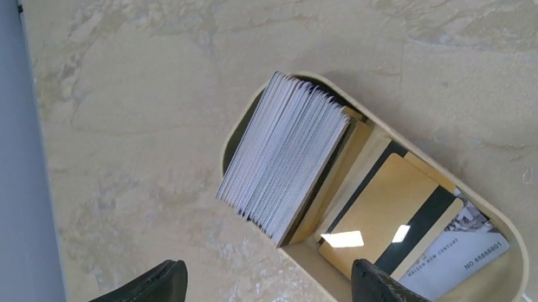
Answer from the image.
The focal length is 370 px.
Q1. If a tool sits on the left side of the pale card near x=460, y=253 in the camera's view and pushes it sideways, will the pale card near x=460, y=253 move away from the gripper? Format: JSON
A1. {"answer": "yes"}

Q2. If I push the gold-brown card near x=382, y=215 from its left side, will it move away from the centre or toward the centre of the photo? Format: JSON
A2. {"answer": "away from the centre"}

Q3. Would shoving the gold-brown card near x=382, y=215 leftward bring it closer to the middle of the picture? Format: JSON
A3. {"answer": "yes"}

